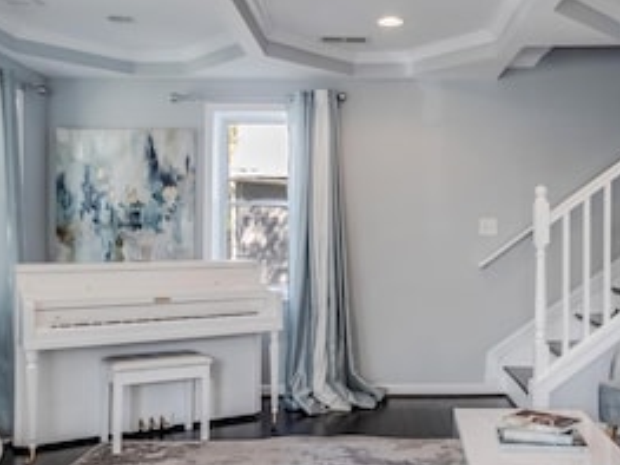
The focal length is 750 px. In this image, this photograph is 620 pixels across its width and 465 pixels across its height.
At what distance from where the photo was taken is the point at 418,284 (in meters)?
5.33

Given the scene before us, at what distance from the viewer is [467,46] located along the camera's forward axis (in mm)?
4678

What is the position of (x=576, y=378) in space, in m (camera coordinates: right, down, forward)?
(1.48, 0.81, 3.96)

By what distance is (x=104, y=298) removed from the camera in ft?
14.5

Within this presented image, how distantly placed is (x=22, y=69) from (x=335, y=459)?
328 cm

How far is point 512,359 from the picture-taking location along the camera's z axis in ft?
16.9

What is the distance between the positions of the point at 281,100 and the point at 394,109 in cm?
82

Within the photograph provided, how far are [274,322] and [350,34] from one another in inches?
73.1

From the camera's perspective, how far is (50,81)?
5606mm

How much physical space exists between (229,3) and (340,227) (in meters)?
1.94

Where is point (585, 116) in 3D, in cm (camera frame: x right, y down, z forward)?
(198, -83, 515)

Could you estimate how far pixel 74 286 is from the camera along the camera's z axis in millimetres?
4449

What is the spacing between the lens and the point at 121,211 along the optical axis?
18.2 ft

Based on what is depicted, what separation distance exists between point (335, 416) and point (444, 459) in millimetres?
1193

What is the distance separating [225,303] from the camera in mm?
4690

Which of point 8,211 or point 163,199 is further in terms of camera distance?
point 163,199

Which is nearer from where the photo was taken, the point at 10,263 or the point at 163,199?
the point at 10,263

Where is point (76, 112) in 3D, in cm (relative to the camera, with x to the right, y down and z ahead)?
(-161, -84, 563)

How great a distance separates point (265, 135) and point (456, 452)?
9.22 ft

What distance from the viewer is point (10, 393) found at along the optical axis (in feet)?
14.8
